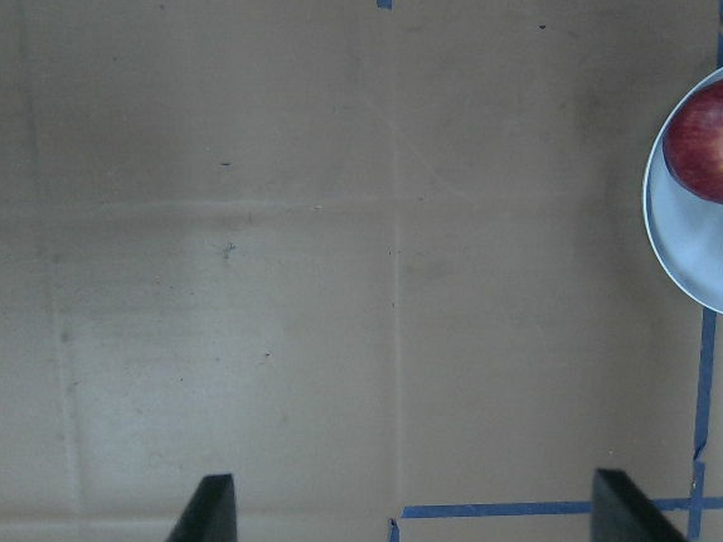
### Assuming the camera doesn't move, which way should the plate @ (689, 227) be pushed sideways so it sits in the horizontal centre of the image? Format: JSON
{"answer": "left"}

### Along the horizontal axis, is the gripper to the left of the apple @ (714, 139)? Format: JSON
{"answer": true}

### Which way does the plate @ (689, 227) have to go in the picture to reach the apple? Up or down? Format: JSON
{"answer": "up"}

